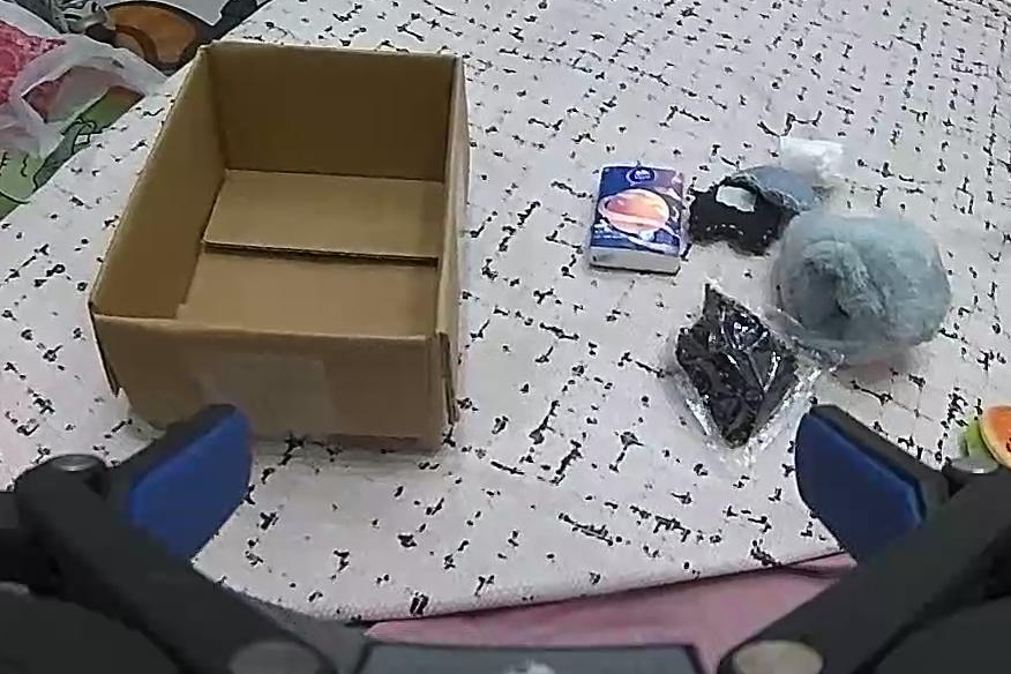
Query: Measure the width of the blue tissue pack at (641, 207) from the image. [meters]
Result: around 0.055 meters
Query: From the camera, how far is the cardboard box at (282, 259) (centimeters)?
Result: around 48.5 centimeters
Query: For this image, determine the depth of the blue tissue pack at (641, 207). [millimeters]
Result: around 515 millimeters
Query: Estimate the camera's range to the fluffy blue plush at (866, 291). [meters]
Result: around 0.411 meters
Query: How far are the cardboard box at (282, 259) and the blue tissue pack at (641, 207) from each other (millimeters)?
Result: around 215 millimeters
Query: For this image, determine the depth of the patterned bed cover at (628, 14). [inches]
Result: around 28.1 inches
